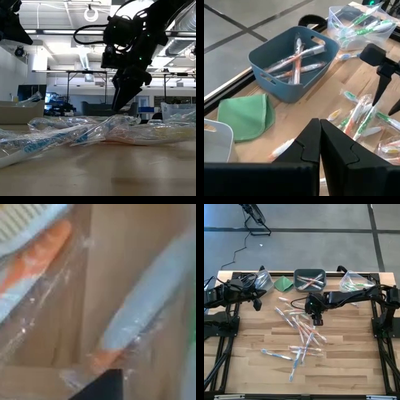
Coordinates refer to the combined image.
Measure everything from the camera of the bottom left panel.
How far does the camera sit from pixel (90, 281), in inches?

5.9 inches

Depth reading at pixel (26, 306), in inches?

6.0 inches

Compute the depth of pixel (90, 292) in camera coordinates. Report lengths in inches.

5.9 inches

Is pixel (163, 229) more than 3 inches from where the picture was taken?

Yes

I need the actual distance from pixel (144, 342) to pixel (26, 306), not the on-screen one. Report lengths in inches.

1.8 inches

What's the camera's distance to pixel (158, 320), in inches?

5.6 inches

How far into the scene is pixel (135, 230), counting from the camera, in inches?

5.9 inches

